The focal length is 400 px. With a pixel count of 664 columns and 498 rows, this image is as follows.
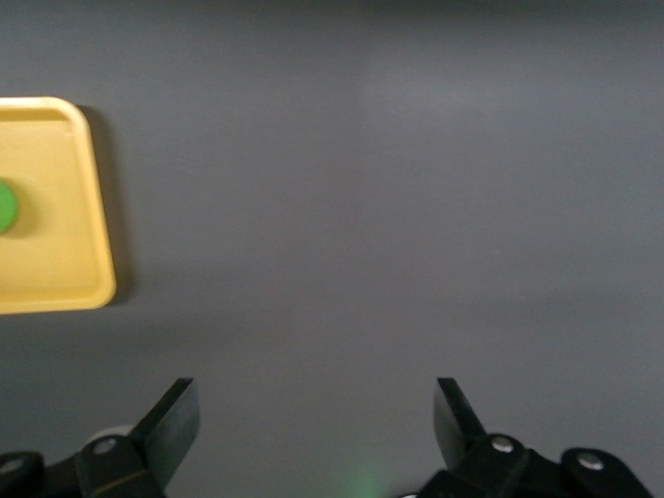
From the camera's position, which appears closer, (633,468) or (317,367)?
(317,367)

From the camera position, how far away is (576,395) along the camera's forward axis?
2.180 feet

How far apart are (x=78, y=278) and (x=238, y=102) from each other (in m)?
0.32

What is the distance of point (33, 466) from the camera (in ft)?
0.32

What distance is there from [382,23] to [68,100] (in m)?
0.40

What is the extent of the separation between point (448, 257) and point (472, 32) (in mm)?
302

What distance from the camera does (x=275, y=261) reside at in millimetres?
562

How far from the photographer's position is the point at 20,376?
566 millimetres

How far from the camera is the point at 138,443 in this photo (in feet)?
0.37

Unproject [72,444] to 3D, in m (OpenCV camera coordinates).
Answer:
(-0.395, 0.292, 0.598)

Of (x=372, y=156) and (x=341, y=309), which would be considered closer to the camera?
(x=372, y=156)

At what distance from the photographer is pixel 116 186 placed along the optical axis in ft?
1.70

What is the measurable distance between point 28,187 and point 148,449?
21.10 inches

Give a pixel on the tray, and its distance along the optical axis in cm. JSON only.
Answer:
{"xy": [73, 281], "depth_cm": 54.1}

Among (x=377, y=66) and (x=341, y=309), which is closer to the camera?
(x=377, y=66)

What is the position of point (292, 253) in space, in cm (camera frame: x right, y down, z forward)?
(-5.9, 0.4, 56.2)

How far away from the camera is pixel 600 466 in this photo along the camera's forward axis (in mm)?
92

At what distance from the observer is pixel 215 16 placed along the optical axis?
0.48m
